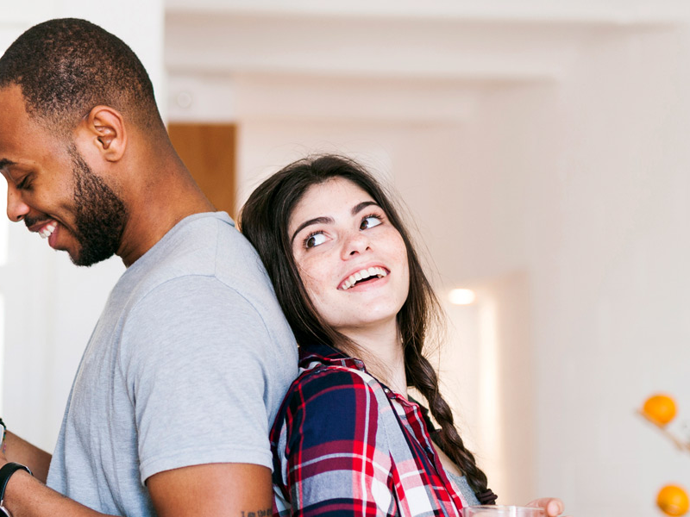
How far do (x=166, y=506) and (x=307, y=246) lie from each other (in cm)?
46

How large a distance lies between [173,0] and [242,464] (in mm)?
3117

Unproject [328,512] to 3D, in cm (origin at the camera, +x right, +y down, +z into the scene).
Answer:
(-2, 23, 112)

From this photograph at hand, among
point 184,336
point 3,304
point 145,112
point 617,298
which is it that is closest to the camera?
point 184,336

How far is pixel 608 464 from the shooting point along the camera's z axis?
437 centimetres

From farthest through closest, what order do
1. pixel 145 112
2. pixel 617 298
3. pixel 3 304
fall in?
pixel 617 298
pixel 3 304
pixel 145 112

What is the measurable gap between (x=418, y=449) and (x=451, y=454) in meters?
0.22

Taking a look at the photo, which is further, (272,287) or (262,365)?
(272,287)

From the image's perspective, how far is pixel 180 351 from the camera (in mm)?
1084

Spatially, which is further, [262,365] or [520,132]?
[520,132]

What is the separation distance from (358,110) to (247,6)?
5.30 ft

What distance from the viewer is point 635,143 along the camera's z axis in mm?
4335

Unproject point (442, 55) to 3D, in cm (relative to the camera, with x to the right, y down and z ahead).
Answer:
(36, -77, 476)

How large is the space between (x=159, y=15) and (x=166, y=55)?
2.25m

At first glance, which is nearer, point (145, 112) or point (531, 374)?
point (145, 112)

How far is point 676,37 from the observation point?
163 inches

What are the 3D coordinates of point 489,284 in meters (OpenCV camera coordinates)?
(0.65, 0.12, 5.70)

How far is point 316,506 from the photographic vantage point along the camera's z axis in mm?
1126

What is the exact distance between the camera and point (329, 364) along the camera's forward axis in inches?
49.6

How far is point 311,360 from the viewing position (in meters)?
1.30

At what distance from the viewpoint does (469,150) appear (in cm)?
575

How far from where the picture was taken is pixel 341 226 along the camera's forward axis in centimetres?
145

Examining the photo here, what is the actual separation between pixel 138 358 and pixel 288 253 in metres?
0.37
